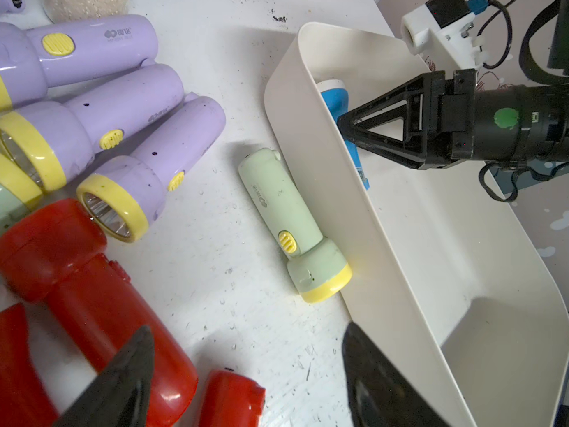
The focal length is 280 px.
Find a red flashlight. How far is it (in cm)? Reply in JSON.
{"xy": [233, 403], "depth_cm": 15.5}
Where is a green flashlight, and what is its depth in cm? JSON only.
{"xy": [320, 272], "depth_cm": 20.7}
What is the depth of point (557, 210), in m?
0.492
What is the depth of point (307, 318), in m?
0.233
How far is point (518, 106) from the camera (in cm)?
21.4
